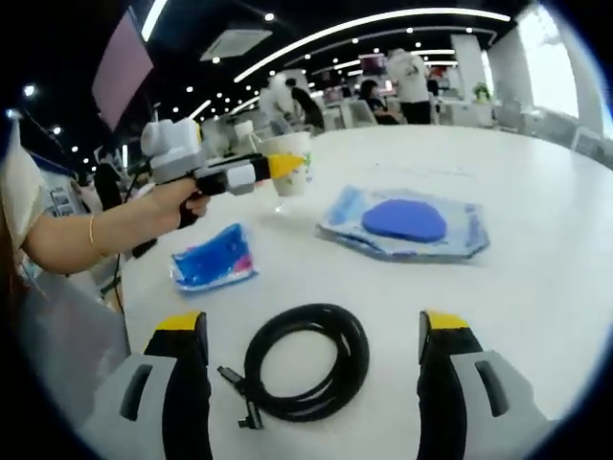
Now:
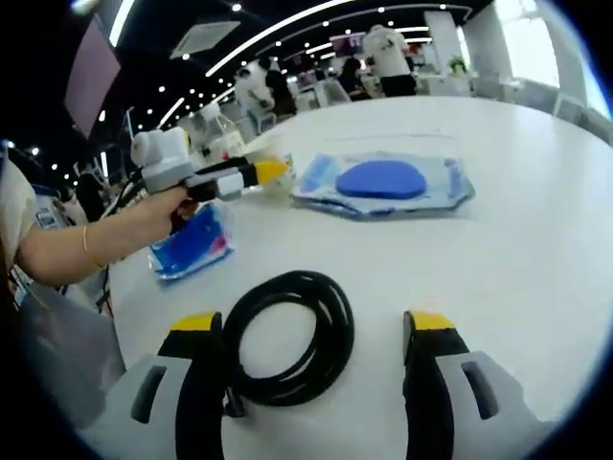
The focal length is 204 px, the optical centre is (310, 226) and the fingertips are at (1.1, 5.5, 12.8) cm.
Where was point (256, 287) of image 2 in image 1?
[280, 314]
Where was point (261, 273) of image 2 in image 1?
[285, 301]
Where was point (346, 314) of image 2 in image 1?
[363, 345]
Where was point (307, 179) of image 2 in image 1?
[336, 212]
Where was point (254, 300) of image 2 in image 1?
[277, 326]
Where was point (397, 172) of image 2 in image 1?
[420, 215]
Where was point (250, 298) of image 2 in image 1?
[274, 324]
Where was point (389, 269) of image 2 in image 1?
[405, 310]
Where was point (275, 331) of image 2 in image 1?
[296, 356]
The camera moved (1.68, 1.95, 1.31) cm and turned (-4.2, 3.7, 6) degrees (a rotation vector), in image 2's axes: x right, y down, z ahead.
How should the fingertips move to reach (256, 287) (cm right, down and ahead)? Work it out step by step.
Match in image 1: (280, 314)
Lens distortion: too large to triangulate
Depth ≈ 16.6 cm
Right of the camera ≈ -4.7 cm
Down from the camera ≈ 5.3 cm
From the fingertips = (right, down, depth) - fingertips = (-4.7, 5.3, 16.6) - (1.1, 5.5, 12.8) = (-5.8, -0.2, 3.8) cm
Between the fingers? no
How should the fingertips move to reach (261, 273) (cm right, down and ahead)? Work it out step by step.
Match in image 1: (285, 301)
Lens distortion: too large to triangulate
Depth ≈ 18.9 cm
Right of the camera ≈ -4.8 cm
Down from the camera ≈ 4.6 cm
From the fingertips = (right, down, depth) - fingertips = (-4.8, 4.6, 18.9) - (1.1, 5.5, 12.8) = (-5.9, -0.9, 6.1) cm
Between the fingers? no
